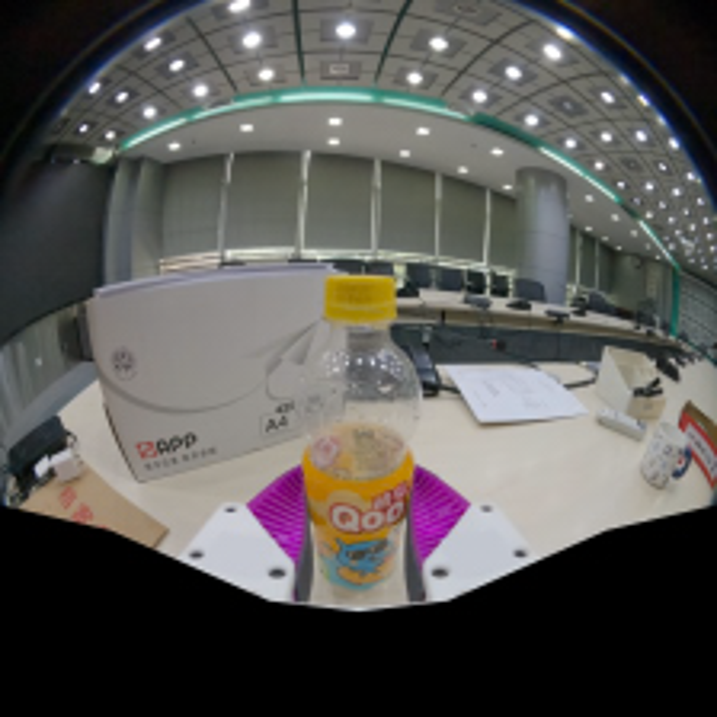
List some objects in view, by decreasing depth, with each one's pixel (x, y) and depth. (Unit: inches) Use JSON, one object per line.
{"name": "black office chair", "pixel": [500, 283], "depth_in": 224.0}
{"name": "black office chair", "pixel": [475, 283], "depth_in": 216.3}
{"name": "black office chair", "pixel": [449, 280], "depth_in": 209.5}
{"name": "black office chair", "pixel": [420, 276], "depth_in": 192.1}
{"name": "black office chair", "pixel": [350, 267], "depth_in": 180.6}
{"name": "black office chair", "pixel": [526, 289], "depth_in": 121.6}
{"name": "white paper sheet", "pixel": [497, 395], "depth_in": 19.1}
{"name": "white paper box", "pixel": [196, 369], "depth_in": 10.0}

